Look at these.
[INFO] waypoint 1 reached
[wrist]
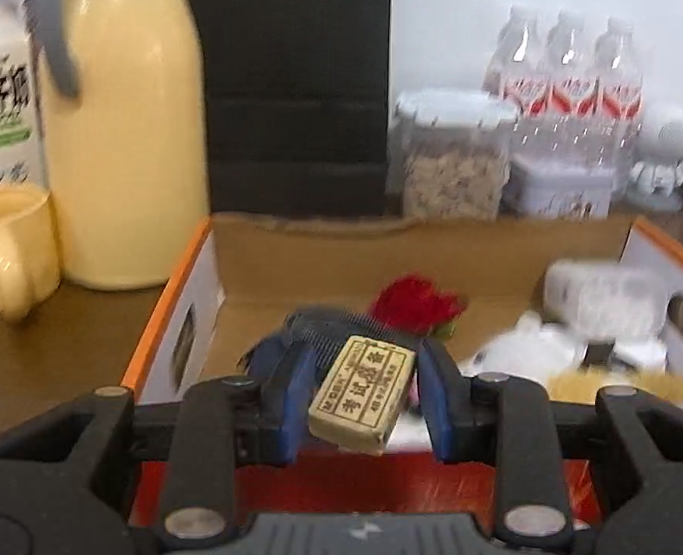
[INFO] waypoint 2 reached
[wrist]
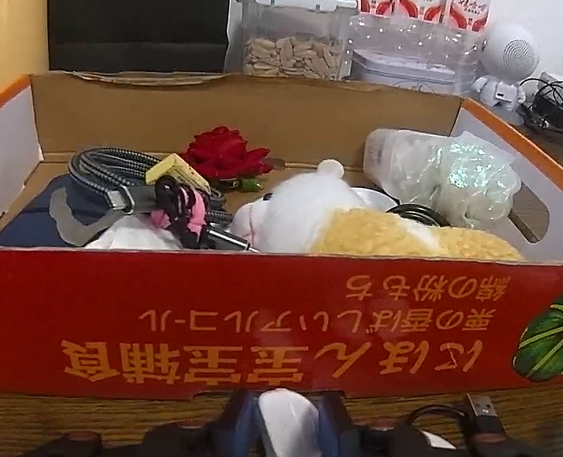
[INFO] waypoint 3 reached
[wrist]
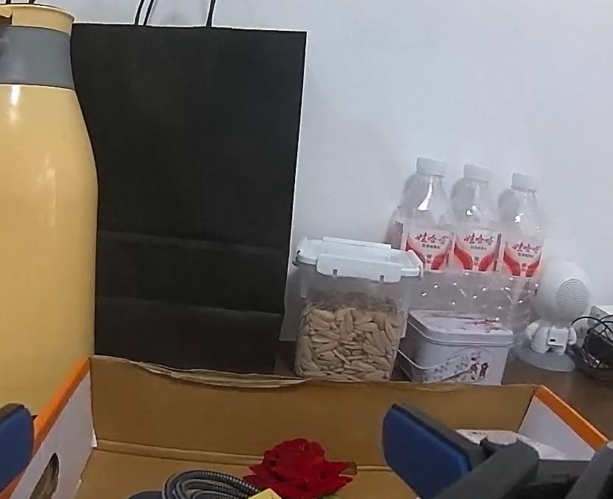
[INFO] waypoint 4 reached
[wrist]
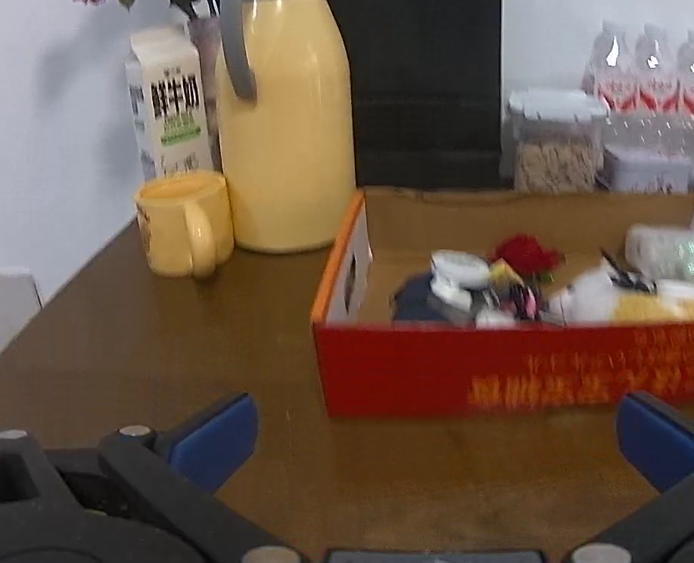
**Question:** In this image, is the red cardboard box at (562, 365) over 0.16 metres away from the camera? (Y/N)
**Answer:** Y

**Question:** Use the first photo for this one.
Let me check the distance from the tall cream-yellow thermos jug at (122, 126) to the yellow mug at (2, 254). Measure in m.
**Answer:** It's about 0.129 metres.

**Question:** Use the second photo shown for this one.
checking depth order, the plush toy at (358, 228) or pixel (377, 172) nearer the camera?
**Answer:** The plush toy at (358, 228) is the nearer one.

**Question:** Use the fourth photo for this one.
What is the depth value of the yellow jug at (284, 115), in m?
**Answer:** I'd estimate 0.508 metres.

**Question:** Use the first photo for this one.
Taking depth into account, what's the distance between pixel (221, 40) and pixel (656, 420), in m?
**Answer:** Around 0.518 metres, point to point.

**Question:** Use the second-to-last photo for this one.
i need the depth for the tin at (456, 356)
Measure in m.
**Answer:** 0.528 metres, roughly.

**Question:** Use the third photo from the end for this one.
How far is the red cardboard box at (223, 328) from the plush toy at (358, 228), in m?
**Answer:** Just about 0.065 metres.

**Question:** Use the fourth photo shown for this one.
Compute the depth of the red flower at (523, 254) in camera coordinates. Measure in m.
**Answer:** Looks like 0.454 metres.

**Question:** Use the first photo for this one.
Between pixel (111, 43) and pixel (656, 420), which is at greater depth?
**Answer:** I'd go with pixel (111, 43).

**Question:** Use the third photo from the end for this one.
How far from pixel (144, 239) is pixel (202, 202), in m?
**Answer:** Looks like 0.040 metres.

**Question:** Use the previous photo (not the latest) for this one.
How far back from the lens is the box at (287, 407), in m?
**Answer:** About 0.350 metres from the camera.

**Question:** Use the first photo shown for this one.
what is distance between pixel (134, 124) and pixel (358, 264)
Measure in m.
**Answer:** The distance is about 0.195 metres.

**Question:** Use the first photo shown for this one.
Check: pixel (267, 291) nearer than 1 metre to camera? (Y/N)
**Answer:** Y

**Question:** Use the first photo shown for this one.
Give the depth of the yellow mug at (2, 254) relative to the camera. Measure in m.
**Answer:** It's about 0.355 metres away.

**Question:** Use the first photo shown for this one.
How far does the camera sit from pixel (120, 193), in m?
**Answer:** Maybe 0.415 metres.

